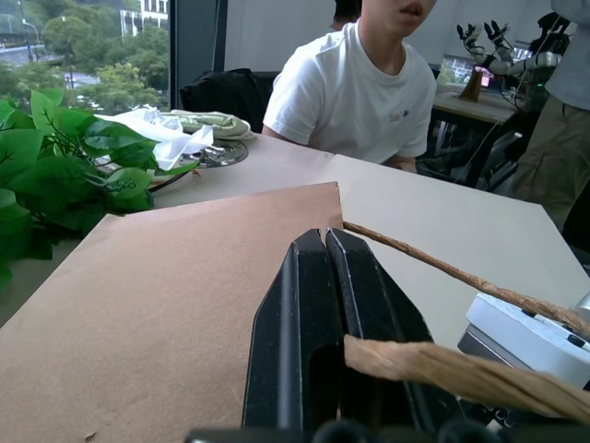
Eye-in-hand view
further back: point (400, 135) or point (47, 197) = point (400, 135)
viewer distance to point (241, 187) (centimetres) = 53.1
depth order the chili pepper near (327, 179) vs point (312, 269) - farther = chili pepper not found
